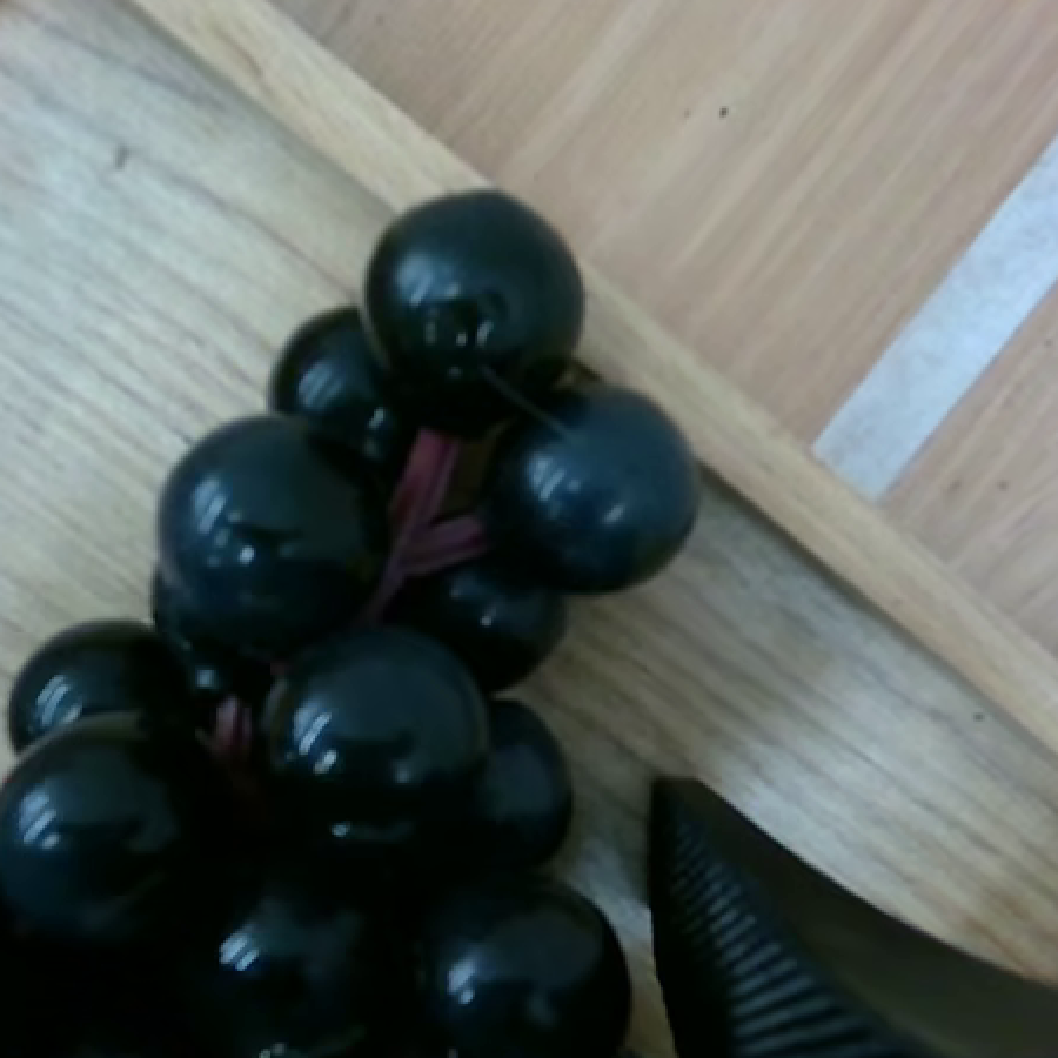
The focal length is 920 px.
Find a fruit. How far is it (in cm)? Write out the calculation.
Position in the image: (473, 280)
Edges: (433, 200), (518, 412)
Size in pixels = sqrt((518 - 433)**2 + (412 - 200)**2) = 228 px
Real size ~ 1.9 cm
Depth = focal length * real size / size in pixels = 920 * 1.9 / 228 = 7.7 cm
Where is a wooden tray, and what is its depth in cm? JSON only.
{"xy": [59, 240], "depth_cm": 10.7}
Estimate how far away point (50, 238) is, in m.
0.107
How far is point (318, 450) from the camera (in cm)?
7.9
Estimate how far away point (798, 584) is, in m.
0.114
